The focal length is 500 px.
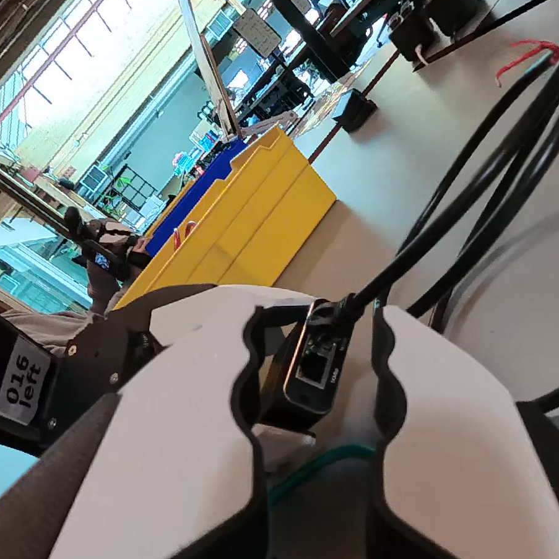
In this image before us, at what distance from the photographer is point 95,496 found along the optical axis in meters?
0.073

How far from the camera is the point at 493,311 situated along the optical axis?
0.758 ft

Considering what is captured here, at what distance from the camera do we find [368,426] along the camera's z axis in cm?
24.7

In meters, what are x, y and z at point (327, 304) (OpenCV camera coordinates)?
(0.020, 0.012, 0.201)

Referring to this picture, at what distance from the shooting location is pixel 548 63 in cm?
21.3

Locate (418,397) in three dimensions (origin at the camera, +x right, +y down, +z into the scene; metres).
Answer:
(0.027, 0.023, 0.092)

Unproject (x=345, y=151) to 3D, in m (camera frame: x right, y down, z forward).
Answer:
(0.093, -0.167, 0.701)

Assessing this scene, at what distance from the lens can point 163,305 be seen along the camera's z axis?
0.267 metres

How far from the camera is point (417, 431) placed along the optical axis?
0.083 m

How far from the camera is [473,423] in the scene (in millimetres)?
84

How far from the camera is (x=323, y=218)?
571 mm

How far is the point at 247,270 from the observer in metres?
0.537
